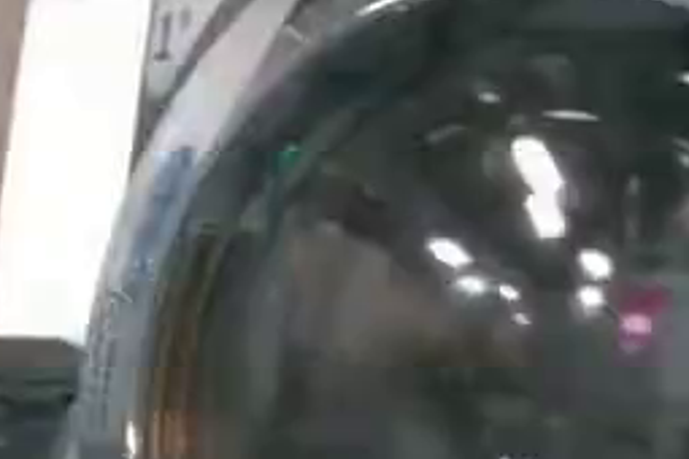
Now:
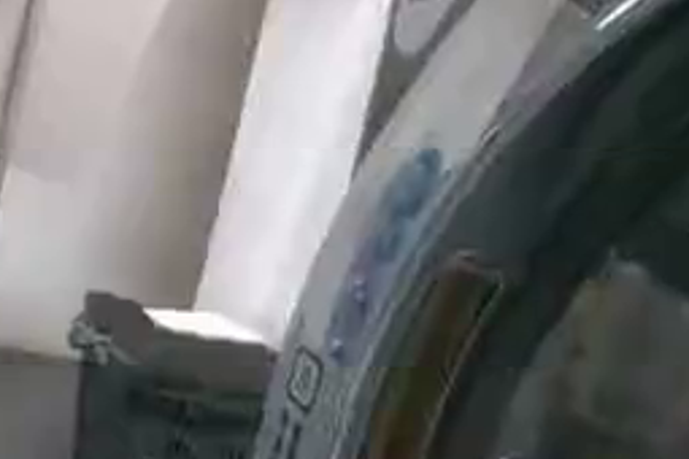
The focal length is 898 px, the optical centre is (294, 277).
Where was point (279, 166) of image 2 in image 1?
[53, 173]
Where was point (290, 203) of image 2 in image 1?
[68, 207]
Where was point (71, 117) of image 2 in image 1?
out of view
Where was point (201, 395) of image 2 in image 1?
[5, 389]
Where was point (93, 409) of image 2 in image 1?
out of view
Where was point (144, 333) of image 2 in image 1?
out of view
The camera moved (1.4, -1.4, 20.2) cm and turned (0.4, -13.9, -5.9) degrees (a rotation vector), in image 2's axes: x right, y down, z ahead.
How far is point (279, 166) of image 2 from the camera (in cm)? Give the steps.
In image 1: (53, 173)
Lens distortion: small
Corrected for the turn = (53, 173) rotated by (-0.4, 13.9, 5.9) degrees = (287, 170)
Parallax in x = 287 - 279 = 8 px, too small to triangulate
Depth ≈ 200.1 cm
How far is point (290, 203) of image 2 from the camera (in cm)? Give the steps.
In image 1: (68, 207)
Lens distortion: small
Corrected for the turn = (68, 207) rotated by (-0.4, 13.9, 5.9) degrees = (298, 204)
Parallax in x = 298 - 290 = 8 px, too small to triangulate
Depth ≈ 194.6 cm
